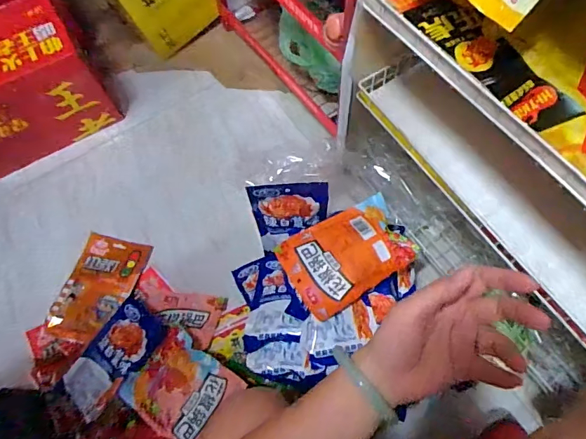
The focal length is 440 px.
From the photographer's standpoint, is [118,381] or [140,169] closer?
[118,381]

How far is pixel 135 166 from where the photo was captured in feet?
3.610

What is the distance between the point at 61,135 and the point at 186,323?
0.685 m

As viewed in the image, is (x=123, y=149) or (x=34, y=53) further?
(x=123, y=149)

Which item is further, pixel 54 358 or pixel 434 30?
pixel 54 358

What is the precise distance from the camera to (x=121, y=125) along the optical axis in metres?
1.150

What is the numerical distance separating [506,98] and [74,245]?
38.83 inches

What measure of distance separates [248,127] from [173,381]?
1.947 ft

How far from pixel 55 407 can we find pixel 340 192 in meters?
0.687

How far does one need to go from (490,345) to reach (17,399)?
0.850 m

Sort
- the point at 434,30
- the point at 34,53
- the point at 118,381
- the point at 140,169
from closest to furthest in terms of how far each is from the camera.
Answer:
1. the point at 434,30
2. the point at 118,381
3. the point at 34,53
4. the point at 140,169

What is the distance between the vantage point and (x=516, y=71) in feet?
1.682

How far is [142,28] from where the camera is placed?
1.063 m

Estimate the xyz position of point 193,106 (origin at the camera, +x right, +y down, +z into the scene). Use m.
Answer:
(-0.243, -0.277, 1.082)

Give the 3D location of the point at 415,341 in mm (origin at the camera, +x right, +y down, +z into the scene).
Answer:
(94, 93, 333)

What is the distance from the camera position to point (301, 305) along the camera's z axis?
74.6cm

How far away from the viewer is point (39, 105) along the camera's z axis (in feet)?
3.269

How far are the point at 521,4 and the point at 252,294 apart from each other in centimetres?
64.4

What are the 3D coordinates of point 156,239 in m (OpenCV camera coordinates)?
(-0.302, 0.045, 0.987)

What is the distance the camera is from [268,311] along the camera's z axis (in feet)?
2.595

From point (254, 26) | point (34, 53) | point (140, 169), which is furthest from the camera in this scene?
point (254, 26)

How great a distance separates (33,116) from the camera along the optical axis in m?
1.040

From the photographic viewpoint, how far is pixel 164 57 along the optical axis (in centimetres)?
117.0
